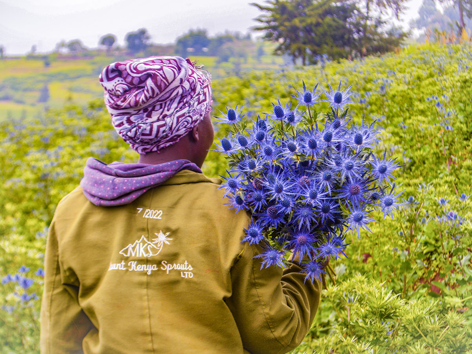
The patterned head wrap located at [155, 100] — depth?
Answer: About 109.5 cm.
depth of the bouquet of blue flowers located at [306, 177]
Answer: Roughly 101.7 cm from the viewpoint.
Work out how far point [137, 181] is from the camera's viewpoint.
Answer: Roughly 107.2 cm from the viewpoint.
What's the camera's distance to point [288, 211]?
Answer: 100.6 cm from the camera.
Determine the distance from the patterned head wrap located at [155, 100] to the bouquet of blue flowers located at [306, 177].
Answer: Roughly 36.5 cm.
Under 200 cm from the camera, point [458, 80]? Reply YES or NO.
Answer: YES
